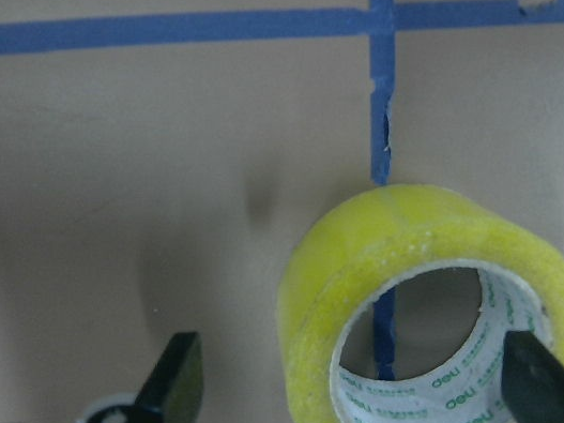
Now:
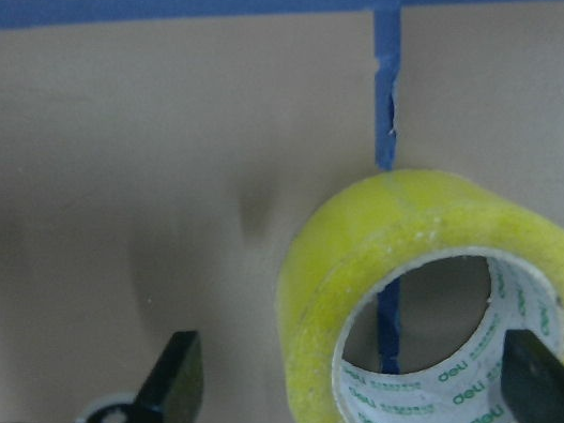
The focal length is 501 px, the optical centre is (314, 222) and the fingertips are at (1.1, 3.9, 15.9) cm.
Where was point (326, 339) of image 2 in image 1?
[325, 346]
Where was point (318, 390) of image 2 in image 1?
[316, 395]
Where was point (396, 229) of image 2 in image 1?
[390, 242]
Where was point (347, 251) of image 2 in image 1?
[344, 262]
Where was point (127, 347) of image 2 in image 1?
[131, 352]
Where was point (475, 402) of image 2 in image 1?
[467, 406]
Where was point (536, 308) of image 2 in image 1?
[523, 317]
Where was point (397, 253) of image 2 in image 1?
[391, 264]
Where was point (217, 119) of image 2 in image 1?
[222, 137]
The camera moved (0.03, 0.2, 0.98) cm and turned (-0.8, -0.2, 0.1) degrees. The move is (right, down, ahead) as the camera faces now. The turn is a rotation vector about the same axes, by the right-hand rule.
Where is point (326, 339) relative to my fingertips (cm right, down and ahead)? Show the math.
Same point in image 1: (325, 346)
Lens distortion: small
With the camera's turn undone = (325, 346) rotated by (0.8, 0.2, -0.1) degrees = (327, 339)
Disparity in x = 327 - 326 = 1 px, too small to triangulate
Estimated depth ≈ 15.9 cm
Right of the camera = (x - centre x) · depth / focal length = (326 - 314) · 15.9 / 501 = 0.4 cm
Down from the camera = (y - centre y) · depth / focal length = (339 - 222) · 15.9 / 501 = 3.7 cm
Offset = (right, down, depth) - fingertips = (0.4, 3.7, 15.9) - (1.1, 3.9, 15.9) = (-0.7, -0.2, 0.0) cm
Is that point where the fingertips would close? yes
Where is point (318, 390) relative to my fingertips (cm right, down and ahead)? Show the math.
Same point in image 1: (316, 395)
Lens distortion: small
With the camera's turn undone = (316, 395) rotated by (0.8, 0.2, -0.1) degrees = (318, 387)
Disparity in y = 387 - 390 = -3 px, too small to triangulate
Estimated depth ≈ 16.4 cm
Right of the camera = (x - centre x) · depth / focal length = (318 - 314) · 16.4 / 501 = 0.1 cm
Down from the camera = (y - centre y) · depth / focal length = (390 - 222) · 16.4 / 501 = 5.5 cm
Offset = (right, down, depth) - fingertips = (0.1, 5.5, 16.4) - (1.1, 3.9, 15.9) = (-1.0, 1.6, 0.5) cm
Is that point where the fingertips would close? maybe
